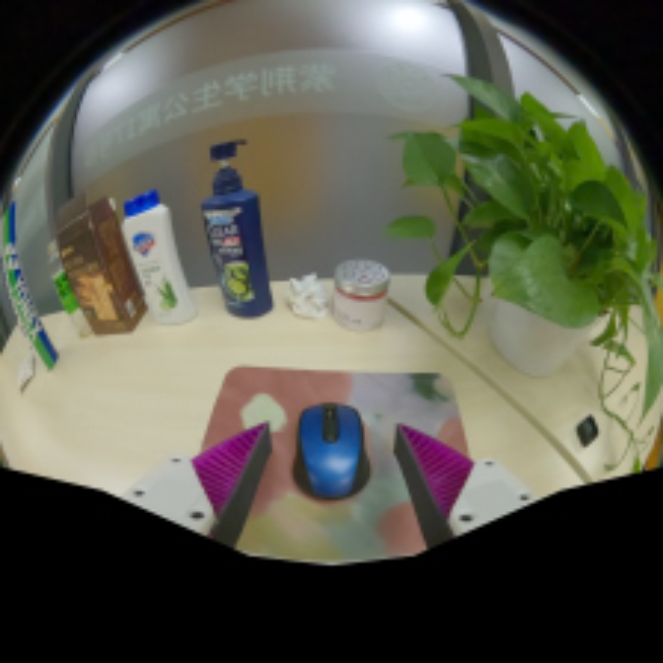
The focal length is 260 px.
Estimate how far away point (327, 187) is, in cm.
41.7
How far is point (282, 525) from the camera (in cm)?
16.0
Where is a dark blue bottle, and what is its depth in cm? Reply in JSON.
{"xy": [232, 229], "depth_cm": 26.6}
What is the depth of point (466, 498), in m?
0.071
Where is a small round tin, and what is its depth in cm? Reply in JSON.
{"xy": [359, 294], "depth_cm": 30.2}
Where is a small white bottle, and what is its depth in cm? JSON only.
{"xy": [149, 223], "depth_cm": 24.1}
